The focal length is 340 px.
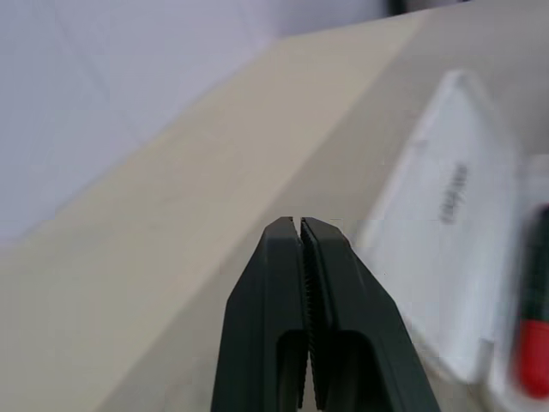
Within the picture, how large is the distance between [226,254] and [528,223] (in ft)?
0.73

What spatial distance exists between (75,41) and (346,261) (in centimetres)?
58.3

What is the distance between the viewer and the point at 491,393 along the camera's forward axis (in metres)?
0.15

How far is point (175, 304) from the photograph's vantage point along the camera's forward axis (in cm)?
27.1

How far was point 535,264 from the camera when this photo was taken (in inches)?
6.94

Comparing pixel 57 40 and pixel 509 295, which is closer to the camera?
pixel 509 295

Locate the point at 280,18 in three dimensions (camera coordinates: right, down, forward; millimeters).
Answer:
(16, -448, 795)

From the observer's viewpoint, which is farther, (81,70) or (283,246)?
(81,70)

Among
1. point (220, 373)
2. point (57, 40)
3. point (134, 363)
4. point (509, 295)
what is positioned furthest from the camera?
point (57, 40)

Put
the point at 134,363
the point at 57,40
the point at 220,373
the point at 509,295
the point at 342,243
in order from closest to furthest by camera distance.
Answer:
the point at 220,373, the point at 342,243, the point at 509,295, the point at 134,363, the point at 57,40

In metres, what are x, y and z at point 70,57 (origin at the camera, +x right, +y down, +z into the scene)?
(-0.301, -0.222, 0.495)

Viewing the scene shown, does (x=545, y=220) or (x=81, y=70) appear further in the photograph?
(x=81, y=70)

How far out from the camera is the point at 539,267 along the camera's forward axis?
0.17 meters

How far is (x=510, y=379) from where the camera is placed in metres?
0.15

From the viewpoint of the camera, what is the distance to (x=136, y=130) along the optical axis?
590 mm

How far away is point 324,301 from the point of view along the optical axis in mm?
64

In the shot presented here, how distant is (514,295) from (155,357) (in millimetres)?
223

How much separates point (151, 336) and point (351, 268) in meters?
0.23

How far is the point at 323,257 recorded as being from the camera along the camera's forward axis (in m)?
0.07

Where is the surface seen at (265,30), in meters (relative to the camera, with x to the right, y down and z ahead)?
(-0.020, -0.409, 0.777)

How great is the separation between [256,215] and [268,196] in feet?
0.10

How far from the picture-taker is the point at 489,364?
154mm

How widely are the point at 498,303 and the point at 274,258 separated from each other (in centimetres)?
15.9
